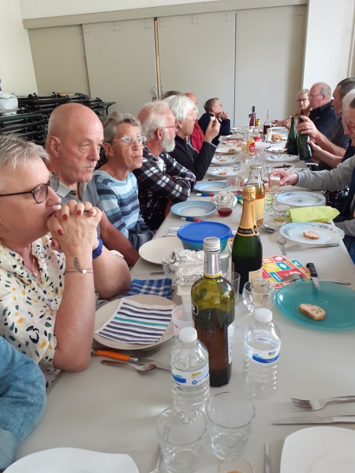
- What does the green glass wine bottle at pixel (215, 313) measure across? No need to be exact.
- Approximately 8 centimetres.
- Looking at this picture, how long is the white dinner plate at pixel (140, 299)? No need to be exact.
- Approximately 21 centimetres.
- What does the plastic water bottle at pixel (261, 354) measure lengthwise? No need to be exact.
- Approximately 17 centimetres.
- Does a 12 centimetres opening suffice to grasp the plastic water bottle at pixel (261, 354) across its width?
- Yes.
- Between the knife at pixel (127, 357) and the white dinner plate at pixel (140, 299), what's the distance? No need to be exact.
- Approximately 22 centimetres.
- How far does the camera sit from the plastic water bottle at pixel (261, 354)? No need to be exact.
- Approximately 95 centimetres.
